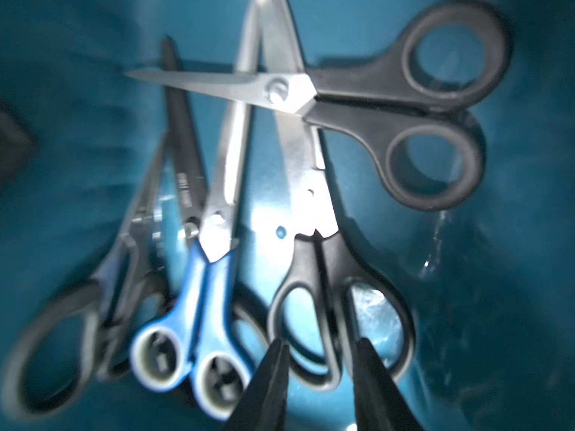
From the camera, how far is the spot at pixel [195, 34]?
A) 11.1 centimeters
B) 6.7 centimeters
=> A
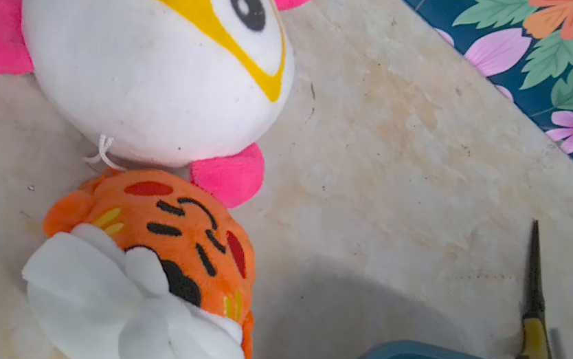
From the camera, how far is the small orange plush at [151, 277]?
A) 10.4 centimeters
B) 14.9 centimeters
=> B
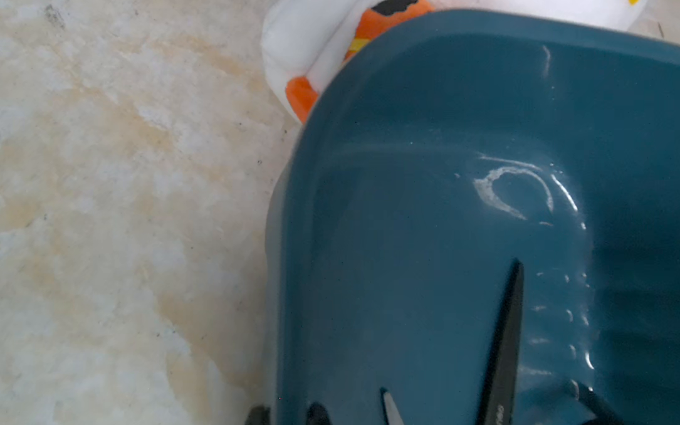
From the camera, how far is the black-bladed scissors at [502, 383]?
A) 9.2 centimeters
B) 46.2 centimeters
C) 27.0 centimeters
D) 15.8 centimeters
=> D
